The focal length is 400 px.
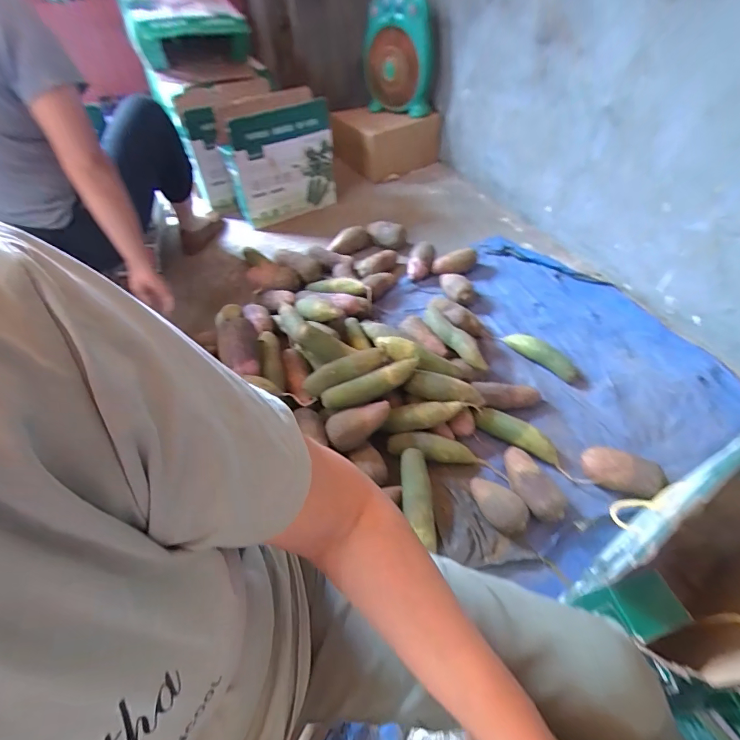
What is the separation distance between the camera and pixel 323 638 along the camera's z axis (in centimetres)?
36.8

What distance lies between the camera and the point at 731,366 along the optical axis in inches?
38.45

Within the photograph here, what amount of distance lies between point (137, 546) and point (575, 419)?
0.98 meters

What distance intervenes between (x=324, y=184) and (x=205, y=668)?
4.697 feet

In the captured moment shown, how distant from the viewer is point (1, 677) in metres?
0.14

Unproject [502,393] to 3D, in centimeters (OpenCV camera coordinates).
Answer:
(30.7, 5.4, 92.0)

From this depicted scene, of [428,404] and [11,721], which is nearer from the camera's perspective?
[11,721]

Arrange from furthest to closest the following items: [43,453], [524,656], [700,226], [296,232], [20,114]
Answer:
[296,232]
[700,226]
[20,114]
[524,656]
[43,453]

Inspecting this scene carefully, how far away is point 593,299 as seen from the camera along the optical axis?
3.879 feet

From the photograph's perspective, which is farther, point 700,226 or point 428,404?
point 700,226

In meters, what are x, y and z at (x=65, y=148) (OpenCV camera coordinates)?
(-0.536, -0.391, 0.725)

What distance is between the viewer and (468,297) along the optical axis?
1.16 meters

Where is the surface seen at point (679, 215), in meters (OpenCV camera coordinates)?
(0.767, -0.381, 1.003)

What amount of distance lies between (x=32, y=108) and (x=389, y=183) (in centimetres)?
114.2

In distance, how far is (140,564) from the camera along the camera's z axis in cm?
17.4

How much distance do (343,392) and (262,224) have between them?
83.9cm

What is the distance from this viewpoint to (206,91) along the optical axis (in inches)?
45.19

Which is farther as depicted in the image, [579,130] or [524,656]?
[579,130]

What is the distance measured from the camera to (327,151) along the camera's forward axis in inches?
52.06

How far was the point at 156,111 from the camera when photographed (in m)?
0.89

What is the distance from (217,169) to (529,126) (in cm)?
95.7

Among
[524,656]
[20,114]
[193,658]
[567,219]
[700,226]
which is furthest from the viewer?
[567,219]

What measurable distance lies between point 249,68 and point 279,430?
52.18 inches
